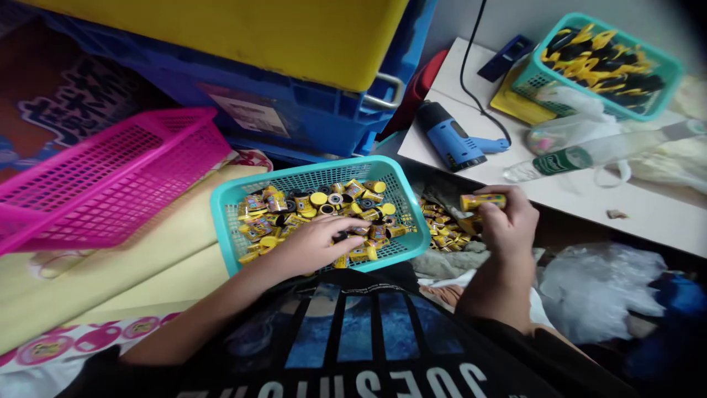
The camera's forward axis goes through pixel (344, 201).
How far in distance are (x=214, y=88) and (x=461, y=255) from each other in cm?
77.2

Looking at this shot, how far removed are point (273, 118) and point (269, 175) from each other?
12.6 cm

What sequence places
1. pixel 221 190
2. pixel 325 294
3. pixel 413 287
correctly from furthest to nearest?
pixel 413 287
pixel 221 190
pixel 325 294

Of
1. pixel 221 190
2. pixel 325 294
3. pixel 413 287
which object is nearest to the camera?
pixel 325 294

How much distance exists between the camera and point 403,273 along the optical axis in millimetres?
409

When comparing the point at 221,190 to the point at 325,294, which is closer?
the point at 325,294

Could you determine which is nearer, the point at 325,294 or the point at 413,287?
the point at 325,294

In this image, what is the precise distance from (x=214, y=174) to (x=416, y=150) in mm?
480

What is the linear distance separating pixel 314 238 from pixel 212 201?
21.9 cm

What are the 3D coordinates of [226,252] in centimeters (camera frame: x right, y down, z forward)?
(-19.5, 11.3, 28.7)

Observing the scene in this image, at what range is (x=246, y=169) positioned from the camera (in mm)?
412

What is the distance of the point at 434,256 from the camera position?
1.700 feet

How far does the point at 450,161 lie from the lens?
1.329 ft

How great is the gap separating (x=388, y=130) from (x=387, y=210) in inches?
21.39

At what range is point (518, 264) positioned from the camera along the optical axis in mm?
214

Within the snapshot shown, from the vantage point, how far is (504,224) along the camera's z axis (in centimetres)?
19.9

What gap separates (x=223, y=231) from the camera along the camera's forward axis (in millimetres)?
290

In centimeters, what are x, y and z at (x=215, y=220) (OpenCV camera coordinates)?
(-21.6, 4.3, 29.3)

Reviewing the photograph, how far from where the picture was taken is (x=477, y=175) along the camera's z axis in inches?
18.17

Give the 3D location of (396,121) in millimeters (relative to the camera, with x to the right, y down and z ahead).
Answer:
(218, -435, 716)

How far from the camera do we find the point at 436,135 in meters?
0.411

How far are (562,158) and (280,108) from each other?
55.2cm
